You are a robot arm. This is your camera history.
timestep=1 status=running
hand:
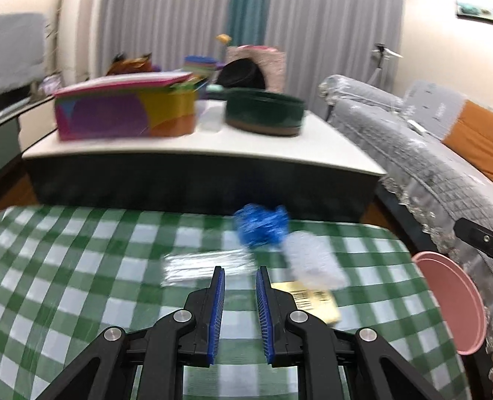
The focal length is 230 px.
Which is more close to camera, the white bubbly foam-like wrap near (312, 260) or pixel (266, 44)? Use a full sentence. The white bubbly foam-like wrap near (312, 260) and pixel (266, 44) differ in depth, and the closer of them is the white bubbly foam-like wrap near (312, 260).
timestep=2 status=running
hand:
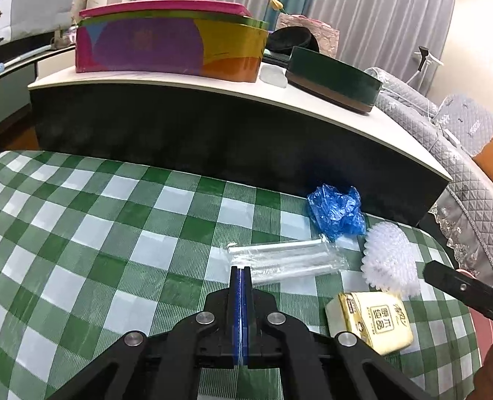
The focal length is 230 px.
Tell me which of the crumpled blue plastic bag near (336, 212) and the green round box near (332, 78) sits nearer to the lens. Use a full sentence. Between the green round box near (332, 78) and the crumpled blue plastic bag near (336, 212), the nearer to the camera turns out to be the crumpled blue plastic bag.
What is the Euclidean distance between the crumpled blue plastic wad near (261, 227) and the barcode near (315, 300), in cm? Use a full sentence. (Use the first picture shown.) The straight-line distance between the crumpled blue plastic wad near (261, 227) and the barcode near (315, 300) is 11 cm.
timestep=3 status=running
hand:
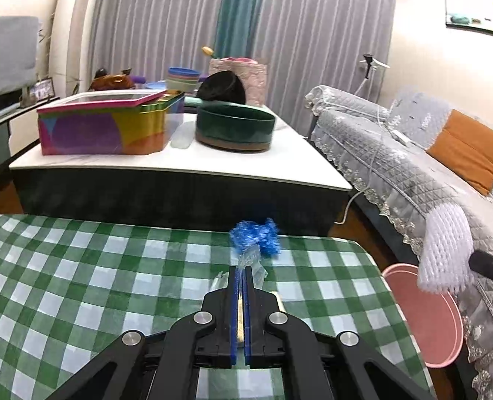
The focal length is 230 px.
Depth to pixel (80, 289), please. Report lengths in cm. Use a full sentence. Pixel (80, 289) lies at roughly 21 cm from the camera.
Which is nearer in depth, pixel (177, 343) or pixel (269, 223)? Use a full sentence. Of pixel (177, 343) and pixel (269, 223), the lower depth value goes to pixel (177, 343).
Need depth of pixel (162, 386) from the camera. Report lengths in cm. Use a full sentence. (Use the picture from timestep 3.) Pixel (162, 386) is at a depth of 4 cm.
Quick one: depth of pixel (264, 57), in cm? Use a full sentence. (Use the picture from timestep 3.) The photo places pixel (264, 57) at a depth of 180 cm.
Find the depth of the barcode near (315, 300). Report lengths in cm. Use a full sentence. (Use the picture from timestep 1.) The photo places the barcode near (315, 300) at a depth of 20 cm.
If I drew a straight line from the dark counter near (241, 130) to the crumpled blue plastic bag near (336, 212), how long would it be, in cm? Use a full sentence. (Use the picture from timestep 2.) The actual distance between the dark counter near (241, 130) and the crumpled blue plastic bag near (336, 212) is close to 12 cm.
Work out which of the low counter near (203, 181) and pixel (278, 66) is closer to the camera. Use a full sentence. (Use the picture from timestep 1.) Of the two, the low counter near (203, 181) and pixel (278, 66), the one nearest the camera is the low counter near (203, 181).
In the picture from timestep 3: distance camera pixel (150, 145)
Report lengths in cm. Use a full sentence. The depth of pixel (150, 145) is 31 cm.
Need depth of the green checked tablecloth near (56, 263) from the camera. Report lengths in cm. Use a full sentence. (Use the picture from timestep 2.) Along the camera's viewing axis, the green checked tablecloth near (56, 263) is 13 cm out.
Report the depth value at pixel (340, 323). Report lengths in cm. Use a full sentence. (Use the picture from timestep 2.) The distance between the camera and pixel (340, 323) comes out to 13 cm.
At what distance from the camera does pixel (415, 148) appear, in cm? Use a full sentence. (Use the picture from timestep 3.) The estimated depth of pixel (415, 148) from the camera is 107 cm.
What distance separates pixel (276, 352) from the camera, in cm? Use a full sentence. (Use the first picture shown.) The range from the camera to pixel (276, 352) is 6 cm.
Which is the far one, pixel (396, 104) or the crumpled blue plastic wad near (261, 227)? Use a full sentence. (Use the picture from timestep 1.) Looking at pixel (396, 104) and the crumpled blue plastic wad near (261, 227), the one further back is pixel (396, 104).
